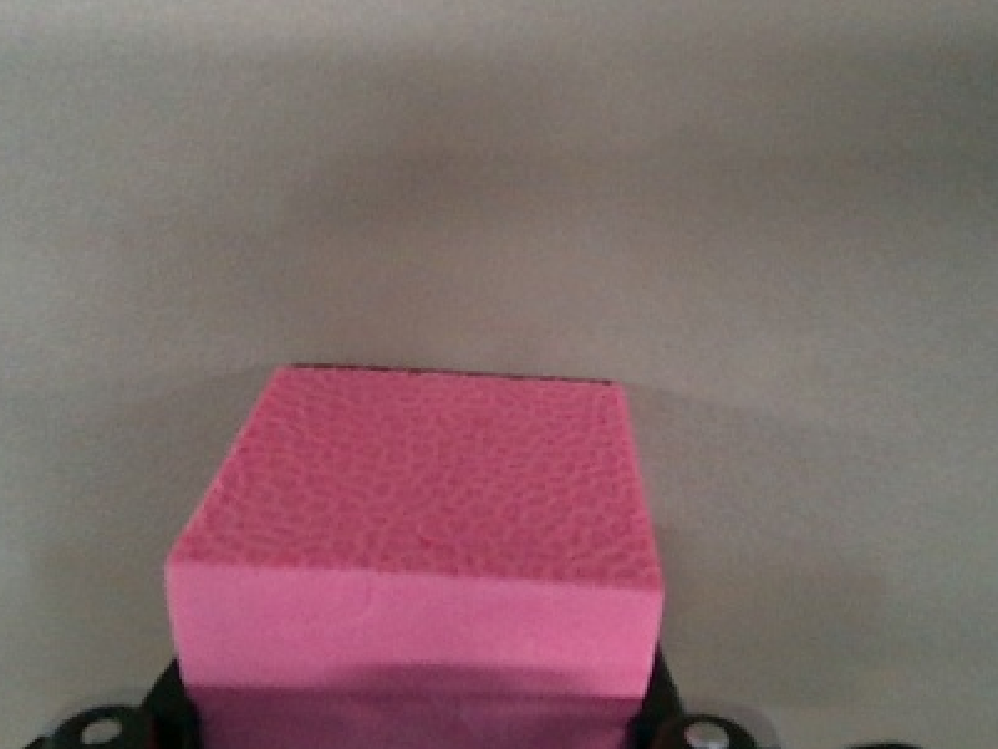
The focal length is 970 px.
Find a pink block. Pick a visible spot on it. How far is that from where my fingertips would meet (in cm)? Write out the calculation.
Where the fingertips would meet: pixel (430, 673), depth: about 16.4 cm
Pink block: pixel (414, 571), depth: about 11.4 cm
Ahead = object depth - fingertip depth = 11.4 - 16.4 = -5.0 cm
Right of the fingertips: about 0.1 cm
Down from the fingertips: about -3.1 cm
Straight-line distance = sqrt(ahead^2 + right^2 + down^2) = sqrt((-5.0)^2 + 0.1^2 + (-3.1)^2) = 5.9 cm
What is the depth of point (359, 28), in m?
0.14
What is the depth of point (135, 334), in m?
0.17
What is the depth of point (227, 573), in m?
0.11
